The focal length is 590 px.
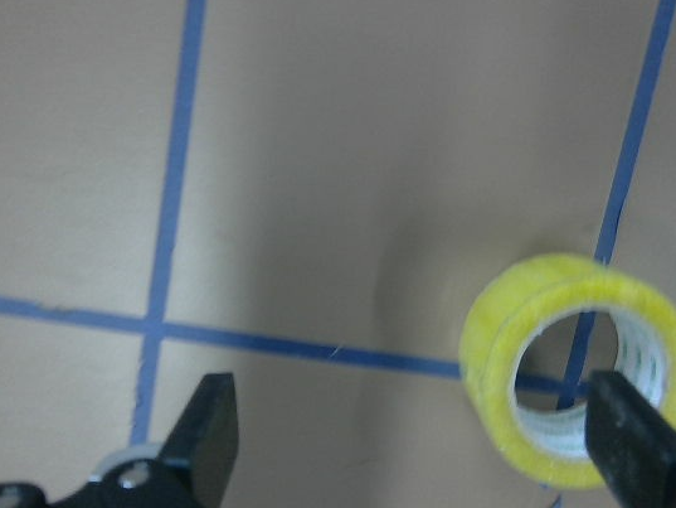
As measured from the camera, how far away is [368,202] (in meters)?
0.32

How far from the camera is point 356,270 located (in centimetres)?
32.3

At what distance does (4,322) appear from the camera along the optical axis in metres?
0.33

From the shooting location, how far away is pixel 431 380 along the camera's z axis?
1.106 ft

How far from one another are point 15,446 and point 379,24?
305 millimetres

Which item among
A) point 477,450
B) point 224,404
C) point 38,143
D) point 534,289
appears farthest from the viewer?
point 477,450

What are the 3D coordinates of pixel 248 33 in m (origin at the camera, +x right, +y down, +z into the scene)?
(-0.045, -0.111, 0.298)

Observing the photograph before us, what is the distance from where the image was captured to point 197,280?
32.3 cm

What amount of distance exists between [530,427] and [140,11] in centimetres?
29.3

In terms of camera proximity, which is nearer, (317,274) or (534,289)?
(534,289)

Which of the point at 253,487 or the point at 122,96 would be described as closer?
the point at 122,96

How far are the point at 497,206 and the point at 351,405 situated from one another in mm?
139

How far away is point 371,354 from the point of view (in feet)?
1.09

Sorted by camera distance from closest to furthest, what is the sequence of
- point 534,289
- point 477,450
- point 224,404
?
point 224,404, point 534,289, point 477,450

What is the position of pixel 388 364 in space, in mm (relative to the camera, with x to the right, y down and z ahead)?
(29, 63, 334)

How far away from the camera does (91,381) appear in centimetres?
33.4

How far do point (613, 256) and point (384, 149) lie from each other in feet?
0.47

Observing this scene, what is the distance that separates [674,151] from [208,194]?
25.4cm

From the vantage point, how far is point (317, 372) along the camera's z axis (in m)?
0.34

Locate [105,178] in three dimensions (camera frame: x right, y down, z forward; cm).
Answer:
(-12.1, -3.9, 31.2)

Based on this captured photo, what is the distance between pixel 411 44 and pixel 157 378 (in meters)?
0.23

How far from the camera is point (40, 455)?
0.34 m

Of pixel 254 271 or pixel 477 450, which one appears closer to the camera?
pixel 254 271
